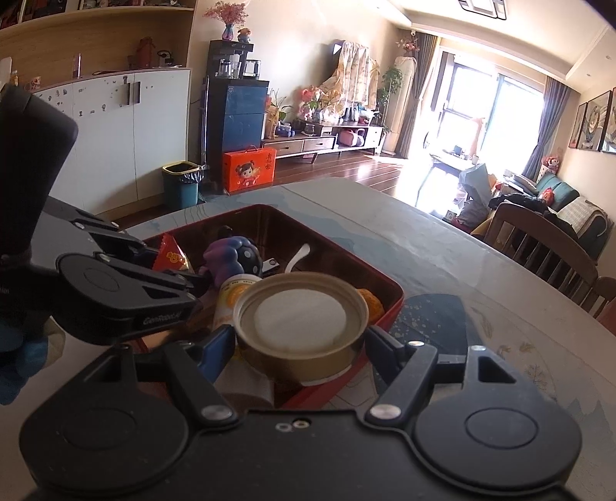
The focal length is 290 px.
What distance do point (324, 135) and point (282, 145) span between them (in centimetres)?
70.5

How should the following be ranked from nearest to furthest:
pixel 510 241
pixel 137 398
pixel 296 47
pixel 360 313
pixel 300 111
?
pixel 137 398
pixel 360 313
pixel 510 241
pixel 296 47
pixel 300 111

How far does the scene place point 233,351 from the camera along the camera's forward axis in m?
0.130

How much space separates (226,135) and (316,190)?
1.789m

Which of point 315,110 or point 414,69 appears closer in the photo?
point 315,110

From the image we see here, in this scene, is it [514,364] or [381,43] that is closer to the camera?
[514,364]

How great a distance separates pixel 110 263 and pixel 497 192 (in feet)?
10.375

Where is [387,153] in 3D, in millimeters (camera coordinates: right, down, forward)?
(1394, -1817, 4352)

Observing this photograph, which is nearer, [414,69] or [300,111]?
[300,111]

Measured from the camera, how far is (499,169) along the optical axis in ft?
11.582

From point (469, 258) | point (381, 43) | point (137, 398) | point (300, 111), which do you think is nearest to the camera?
point (137, 398)

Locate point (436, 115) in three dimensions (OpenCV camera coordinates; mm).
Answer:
(2223, -2471, 3968)

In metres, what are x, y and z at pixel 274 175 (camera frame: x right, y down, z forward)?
(-0.274, -0.841, 2.630)

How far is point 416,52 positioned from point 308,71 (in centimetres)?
221.9

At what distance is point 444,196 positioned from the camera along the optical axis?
9.659ft

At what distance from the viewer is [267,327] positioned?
0.137 meters

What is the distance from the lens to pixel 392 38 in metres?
3.268

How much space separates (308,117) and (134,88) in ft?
6.672

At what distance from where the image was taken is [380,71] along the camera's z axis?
346.3 centimetres

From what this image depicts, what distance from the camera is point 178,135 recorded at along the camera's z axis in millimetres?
1713

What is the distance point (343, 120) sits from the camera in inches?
131.00

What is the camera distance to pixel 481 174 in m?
1.946

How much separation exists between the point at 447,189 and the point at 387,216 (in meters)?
3.130
